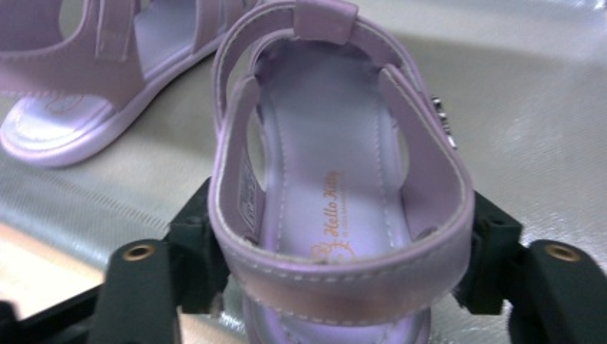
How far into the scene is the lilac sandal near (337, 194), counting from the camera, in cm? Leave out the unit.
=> 11.4
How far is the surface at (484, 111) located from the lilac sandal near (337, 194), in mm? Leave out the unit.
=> 97
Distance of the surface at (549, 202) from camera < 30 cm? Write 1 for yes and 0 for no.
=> 1
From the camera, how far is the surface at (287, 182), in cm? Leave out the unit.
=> 12.0
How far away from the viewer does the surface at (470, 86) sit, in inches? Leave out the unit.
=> 6.5
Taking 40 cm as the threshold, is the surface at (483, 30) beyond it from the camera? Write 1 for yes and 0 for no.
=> 0
